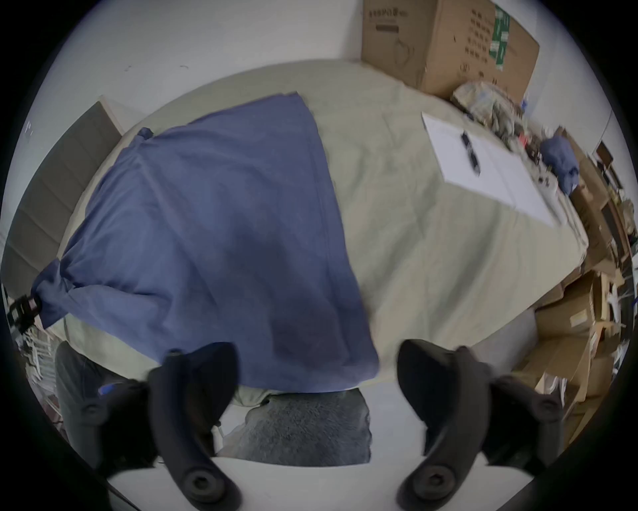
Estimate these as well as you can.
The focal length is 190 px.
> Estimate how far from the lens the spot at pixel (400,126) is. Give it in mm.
251
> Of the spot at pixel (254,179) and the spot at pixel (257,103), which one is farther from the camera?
spot at pixel (257,103)
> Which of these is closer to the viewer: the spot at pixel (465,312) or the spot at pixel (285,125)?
spot at pixel (465,312)
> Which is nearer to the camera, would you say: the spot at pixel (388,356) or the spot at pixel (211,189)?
spot at pixel (388,356)
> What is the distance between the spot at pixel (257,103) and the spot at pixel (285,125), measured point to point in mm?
155
